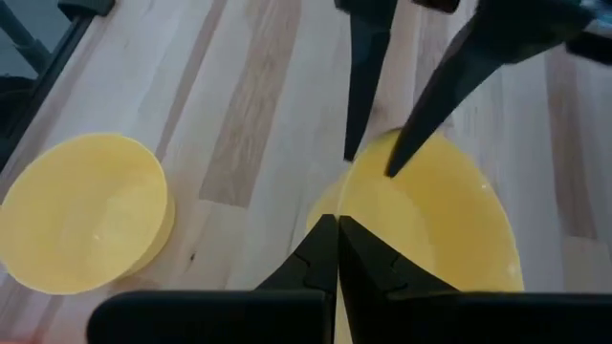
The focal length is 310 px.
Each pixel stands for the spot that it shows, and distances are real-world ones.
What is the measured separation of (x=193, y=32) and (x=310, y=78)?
0.144 metres

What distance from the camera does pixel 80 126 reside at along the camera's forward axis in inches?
11.83

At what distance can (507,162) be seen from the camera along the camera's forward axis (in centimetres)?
28.3

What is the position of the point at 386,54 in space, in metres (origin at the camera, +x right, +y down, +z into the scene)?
(0.082, -0.127, 0.330)

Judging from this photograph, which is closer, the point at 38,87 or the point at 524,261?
the point at 524,261

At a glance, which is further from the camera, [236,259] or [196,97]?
[196,97]

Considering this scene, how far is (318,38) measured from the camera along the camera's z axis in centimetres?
33.8

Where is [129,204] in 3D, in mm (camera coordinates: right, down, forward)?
(-159, 27, 271)

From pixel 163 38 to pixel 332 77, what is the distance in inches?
7.56

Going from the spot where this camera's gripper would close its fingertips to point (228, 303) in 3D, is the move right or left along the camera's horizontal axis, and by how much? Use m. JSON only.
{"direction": "left", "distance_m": 0.020}

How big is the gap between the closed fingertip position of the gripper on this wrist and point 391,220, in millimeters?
57

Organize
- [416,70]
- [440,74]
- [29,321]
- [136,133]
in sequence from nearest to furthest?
[440,74], [29,321], [136,133], [416,70]

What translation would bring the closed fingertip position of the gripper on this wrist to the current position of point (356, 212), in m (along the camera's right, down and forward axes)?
(0.011, 0.000, 0.036)

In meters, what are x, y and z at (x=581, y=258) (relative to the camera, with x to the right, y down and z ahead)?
(0.223, 0.069, 0.252)

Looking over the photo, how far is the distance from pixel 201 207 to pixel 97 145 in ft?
0.318

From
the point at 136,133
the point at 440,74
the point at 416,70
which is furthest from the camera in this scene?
the point at 416,70

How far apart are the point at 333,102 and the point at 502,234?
19.8 cm

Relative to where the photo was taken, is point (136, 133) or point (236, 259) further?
point (136, 133)

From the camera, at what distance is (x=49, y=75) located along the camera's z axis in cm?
32.0

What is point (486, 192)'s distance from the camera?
159 millimetres

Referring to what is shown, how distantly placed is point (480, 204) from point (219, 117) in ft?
0.783

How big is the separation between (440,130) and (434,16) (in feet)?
0.484

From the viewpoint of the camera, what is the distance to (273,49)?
0.333m

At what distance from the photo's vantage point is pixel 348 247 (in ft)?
0.272

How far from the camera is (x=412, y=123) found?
0.411 ft

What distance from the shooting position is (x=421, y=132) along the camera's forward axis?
0.125 metres

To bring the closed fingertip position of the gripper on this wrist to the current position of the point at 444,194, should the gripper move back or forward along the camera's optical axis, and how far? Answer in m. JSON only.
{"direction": "forward", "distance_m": 0.054}
